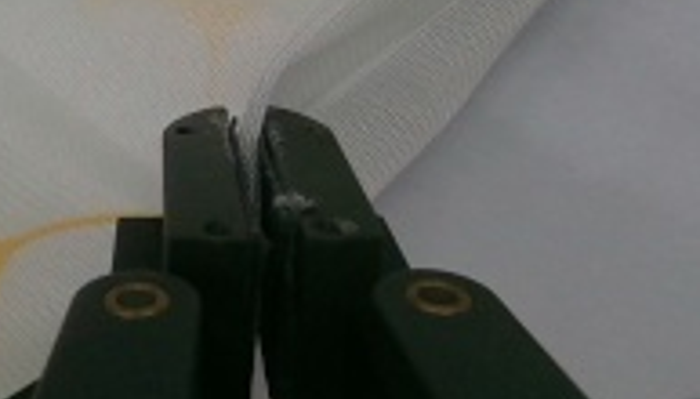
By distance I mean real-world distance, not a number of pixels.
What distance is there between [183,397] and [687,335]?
0.100 metres

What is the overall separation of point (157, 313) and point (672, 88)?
103mm

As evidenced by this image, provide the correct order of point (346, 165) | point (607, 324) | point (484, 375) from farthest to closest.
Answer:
point (607, 324)
point (346, 165)
point (484, 375)

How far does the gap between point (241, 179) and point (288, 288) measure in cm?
1.6

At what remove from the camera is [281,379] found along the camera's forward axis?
0.273 ft

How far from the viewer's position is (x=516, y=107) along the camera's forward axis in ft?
0.453

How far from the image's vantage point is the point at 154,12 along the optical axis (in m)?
0.154

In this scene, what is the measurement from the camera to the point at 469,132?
13.7 cm

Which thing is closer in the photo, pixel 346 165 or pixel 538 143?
pixel 346 165

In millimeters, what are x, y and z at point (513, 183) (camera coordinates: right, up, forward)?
(25, 3, 134)

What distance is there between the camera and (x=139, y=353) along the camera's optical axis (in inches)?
2.50

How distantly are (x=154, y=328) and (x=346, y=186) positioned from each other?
2.9 cm

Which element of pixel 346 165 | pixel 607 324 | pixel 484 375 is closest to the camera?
pixel 484 375

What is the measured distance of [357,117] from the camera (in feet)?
0.433

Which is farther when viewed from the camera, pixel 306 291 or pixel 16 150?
pixel 16 150

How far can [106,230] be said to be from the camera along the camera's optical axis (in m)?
0.133

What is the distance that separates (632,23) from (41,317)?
0.369 ft

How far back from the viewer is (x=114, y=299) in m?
0.070

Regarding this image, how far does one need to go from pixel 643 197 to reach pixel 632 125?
0.042 feet

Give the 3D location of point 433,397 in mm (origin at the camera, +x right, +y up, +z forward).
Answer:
(6, -15, 64)

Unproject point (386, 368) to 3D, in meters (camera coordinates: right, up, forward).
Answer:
(0.003, -0.015, 0.073)

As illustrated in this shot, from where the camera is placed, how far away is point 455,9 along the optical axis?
0.452ft

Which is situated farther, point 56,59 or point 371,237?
point 56,59
